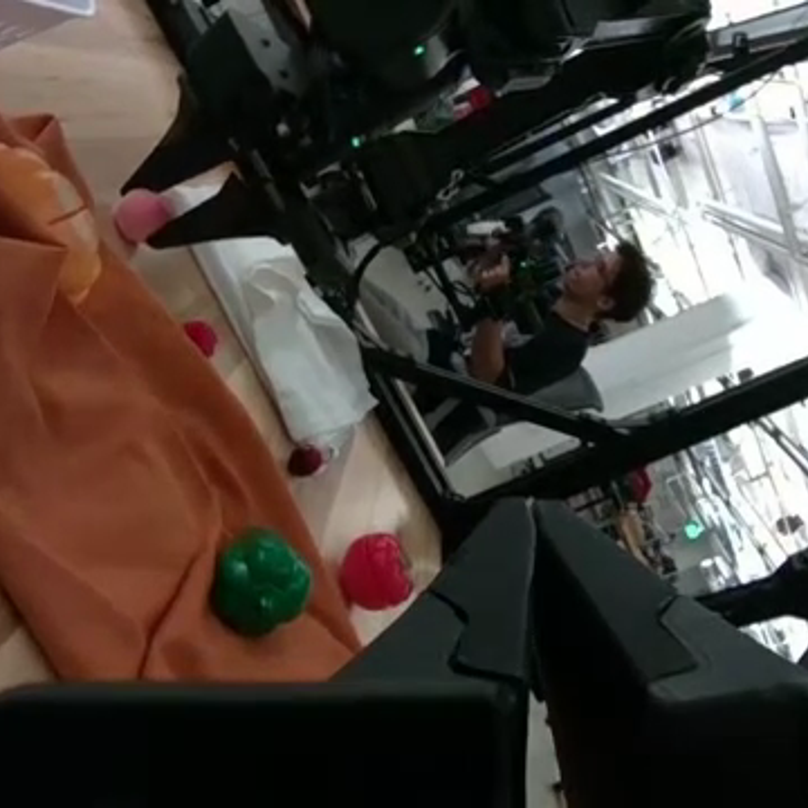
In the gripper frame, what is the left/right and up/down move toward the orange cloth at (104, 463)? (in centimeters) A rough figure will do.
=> 17 left / 7 down
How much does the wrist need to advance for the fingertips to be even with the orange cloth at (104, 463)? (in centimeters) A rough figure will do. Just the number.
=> 19
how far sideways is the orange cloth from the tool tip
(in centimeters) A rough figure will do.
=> 17 left
